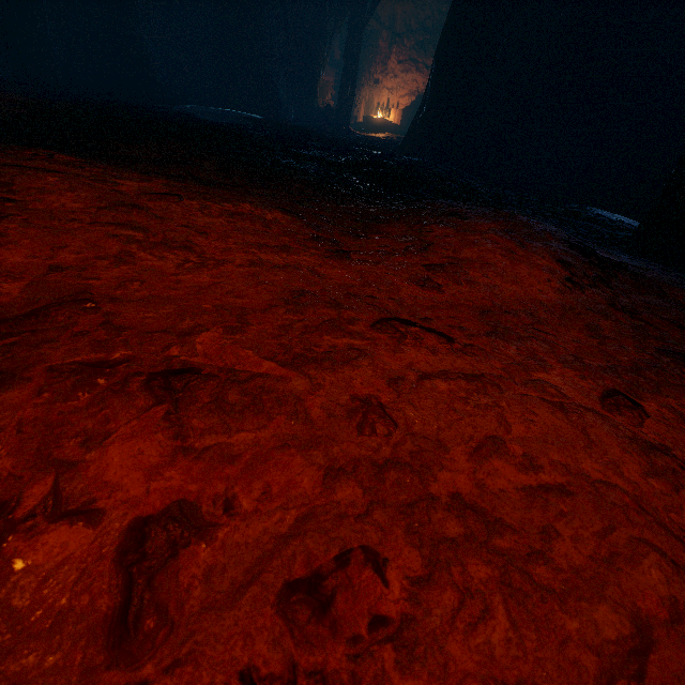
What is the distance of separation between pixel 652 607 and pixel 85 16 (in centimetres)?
1178

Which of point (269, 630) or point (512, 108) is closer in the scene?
point (269, 630)

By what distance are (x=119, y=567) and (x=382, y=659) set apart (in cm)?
41

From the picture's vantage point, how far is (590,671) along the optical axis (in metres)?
0.46

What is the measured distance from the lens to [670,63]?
17.9 feet

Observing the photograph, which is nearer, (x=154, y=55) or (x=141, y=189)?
(x=141, y=189)

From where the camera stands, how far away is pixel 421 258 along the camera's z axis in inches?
74.6

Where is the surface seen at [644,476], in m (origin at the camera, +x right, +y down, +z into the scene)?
(0.71, 0.32, 0.81)

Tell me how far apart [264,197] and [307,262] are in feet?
4.27

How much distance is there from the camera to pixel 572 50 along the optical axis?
5.52 m

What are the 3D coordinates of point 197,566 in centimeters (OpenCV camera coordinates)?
(-22, 35, 53)

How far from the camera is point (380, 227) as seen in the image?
2.42 meters

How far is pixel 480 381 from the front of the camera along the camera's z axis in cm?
101

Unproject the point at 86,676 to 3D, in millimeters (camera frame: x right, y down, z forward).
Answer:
(-322, 420, 430)

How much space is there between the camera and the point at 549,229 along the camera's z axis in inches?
109

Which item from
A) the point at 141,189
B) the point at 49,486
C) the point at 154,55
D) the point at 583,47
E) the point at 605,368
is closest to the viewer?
the point at 49,486

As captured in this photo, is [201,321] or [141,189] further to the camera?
[141,189]

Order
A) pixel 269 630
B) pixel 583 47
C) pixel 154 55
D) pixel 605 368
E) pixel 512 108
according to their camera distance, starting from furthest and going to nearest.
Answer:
pixel 154 55, pixel 512 108, pixel 583 47, pixel 605 368, pixel 269 630

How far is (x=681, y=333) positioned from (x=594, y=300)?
435 mm

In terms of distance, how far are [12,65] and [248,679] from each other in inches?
424

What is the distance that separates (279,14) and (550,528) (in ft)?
41.8

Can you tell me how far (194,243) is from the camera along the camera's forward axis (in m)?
1.50

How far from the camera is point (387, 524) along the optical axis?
0.62m
